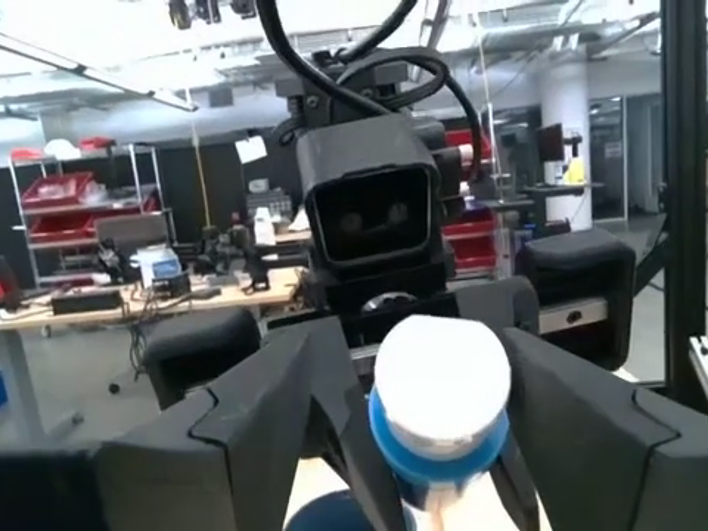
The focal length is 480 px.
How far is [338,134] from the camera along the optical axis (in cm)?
18.1

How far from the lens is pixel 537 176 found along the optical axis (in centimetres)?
477.5

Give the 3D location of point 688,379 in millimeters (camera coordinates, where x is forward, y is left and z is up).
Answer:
(596, -428, -147)

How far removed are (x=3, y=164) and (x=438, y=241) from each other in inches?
232.31

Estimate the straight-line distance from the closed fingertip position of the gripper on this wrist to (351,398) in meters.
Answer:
0.056

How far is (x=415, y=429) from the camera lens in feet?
0.289

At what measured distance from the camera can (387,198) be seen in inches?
6.86

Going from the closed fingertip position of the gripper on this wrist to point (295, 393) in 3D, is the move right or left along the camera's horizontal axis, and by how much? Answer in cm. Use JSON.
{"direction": "left", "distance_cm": 2.3}

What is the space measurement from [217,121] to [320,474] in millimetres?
5032

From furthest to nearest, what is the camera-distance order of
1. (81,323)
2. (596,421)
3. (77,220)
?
1. (77,220)
2. (81,323)
3. (596,421)

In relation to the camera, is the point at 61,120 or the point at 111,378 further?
the point at 61,120

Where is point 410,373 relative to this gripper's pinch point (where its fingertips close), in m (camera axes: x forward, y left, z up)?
(-0.016, 0.001, -0.001)

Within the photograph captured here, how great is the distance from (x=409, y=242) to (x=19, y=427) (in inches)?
128.32

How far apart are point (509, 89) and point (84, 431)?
4.691 m

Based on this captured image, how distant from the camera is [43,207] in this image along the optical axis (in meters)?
4.792

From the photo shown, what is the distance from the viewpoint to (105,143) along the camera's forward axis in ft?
16.242

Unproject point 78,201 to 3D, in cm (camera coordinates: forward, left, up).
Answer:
(480.5, 274.7, 64.0)

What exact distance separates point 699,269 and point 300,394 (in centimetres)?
65.0

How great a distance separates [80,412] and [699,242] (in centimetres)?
340.1

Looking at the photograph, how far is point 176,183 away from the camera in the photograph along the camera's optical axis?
16.410 feet

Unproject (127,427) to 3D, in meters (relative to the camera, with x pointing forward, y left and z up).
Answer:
(2.765, 1.309, -0.936)

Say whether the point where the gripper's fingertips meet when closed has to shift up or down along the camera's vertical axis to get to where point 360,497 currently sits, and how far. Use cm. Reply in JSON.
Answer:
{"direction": "down", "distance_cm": 4.8}

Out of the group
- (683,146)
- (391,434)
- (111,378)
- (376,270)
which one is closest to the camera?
(391,434)

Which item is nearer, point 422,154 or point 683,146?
point 422,154

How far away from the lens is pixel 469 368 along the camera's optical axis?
0.301ft

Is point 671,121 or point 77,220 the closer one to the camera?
point 671,121

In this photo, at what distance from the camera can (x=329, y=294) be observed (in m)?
0.197
